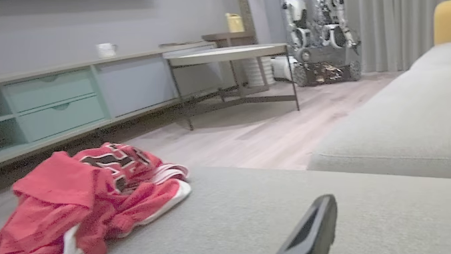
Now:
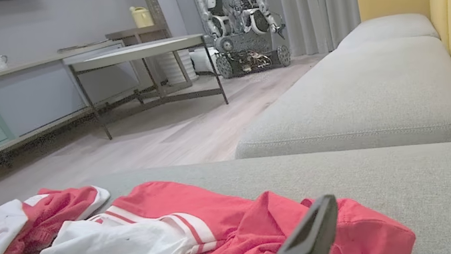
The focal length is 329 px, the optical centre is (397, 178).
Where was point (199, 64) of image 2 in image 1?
[278, 71]
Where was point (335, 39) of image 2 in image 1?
[406, 59]
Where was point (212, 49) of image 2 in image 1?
[292, 58]
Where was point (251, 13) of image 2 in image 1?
[331, 28]
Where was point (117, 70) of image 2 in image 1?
[207, 68]
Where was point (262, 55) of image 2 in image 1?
[336, 68]
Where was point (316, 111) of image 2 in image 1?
[392, 131]
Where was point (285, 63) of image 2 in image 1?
[355, 78]
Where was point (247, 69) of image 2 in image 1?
[320, 80]
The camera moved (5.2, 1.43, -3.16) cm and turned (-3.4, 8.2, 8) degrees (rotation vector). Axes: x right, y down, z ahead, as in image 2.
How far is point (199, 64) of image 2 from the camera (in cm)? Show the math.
Same point in image 1: (278, 71)
Lens distortion: small
With the camera's turn undone = (278, 71) rotated by (3.4, -8.2, -8) degrees = (201, 63)
Parallax in x = 201 − 199 = 2 px, too small to triangulate
Estimated depth ≈ 333.5 cm
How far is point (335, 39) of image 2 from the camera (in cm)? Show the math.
Same point in image 1: (406, 59)
Lens distortion: small
With the camera's turn undone = (406, 59) rotated by (3.4, -8.2, -8) degrees = (340, 38)
Parallax in x = 340 − 335 = 5 px, too small to triangulate
Estimated depth ≈ 369.6 cm
